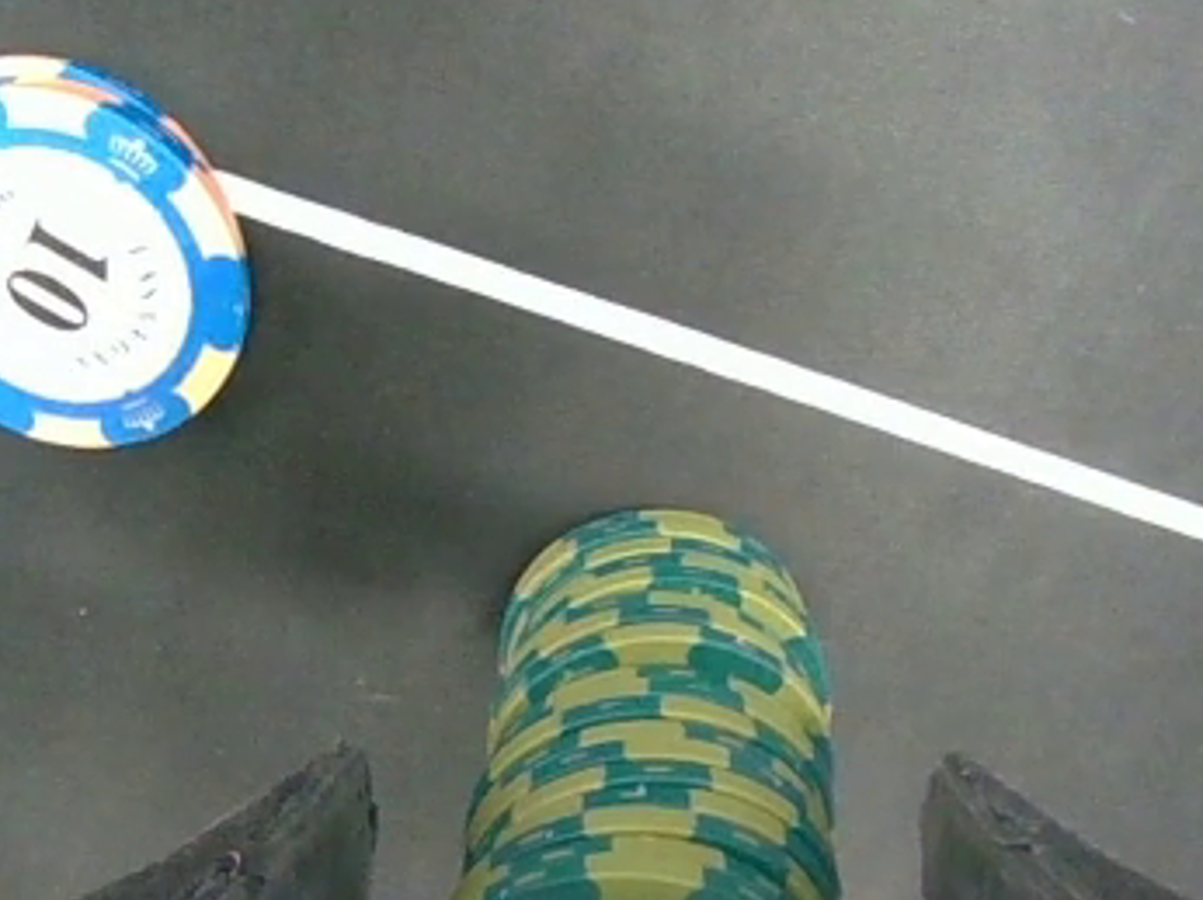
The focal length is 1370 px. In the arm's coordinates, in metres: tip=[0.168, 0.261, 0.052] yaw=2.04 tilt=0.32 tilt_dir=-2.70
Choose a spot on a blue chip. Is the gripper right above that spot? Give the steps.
Blue chip: at (57, 255)
Going straight down, the gripper lands at: (641, 788)
Offset right in the picture ≈ -0.063 m
Offset up in the picture ≈ 0.051 m
Picture right, in the arm's axes = (cos(yaw), sin(yaw)) = (cos(2.04), sin(2.04)) = (-0.452, 0.892)
Picture up, in the arm's axes = (-sin(yaw), cos(yaw)) = (-0.892, -0.452)
Move = offset right × picture right + offset up × picture up = -0.063 × (-0.452, 0.892) + 0.051 × (-0.892, -0.452) = (-0.017, -0.079) m
Target = tip + move = (0.168, 0.261) + (-0.017, -0.079) = (0.151, 0.182) m
Distance to move = √((-0.017)² + (-0.079)²) = 0.081 m
Lined up (within 0.02 m)? 0.081 ≥ 0.02, so no
